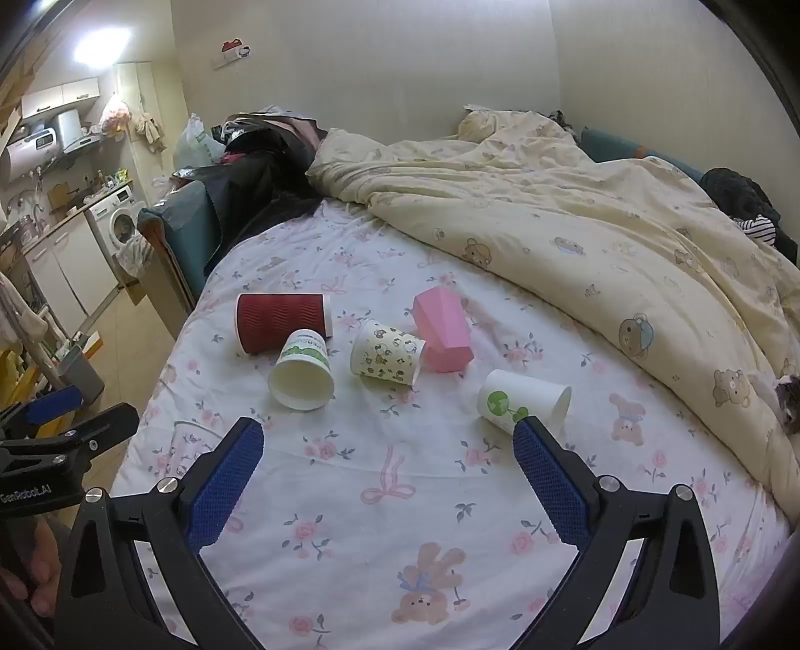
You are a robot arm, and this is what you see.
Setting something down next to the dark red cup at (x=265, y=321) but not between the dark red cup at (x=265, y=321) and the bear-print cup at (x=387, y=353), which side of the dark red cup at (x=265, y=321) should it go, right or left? Left.
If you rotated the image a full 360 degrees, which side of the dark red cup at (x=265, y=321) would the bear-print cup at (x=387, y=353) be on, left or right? Right.
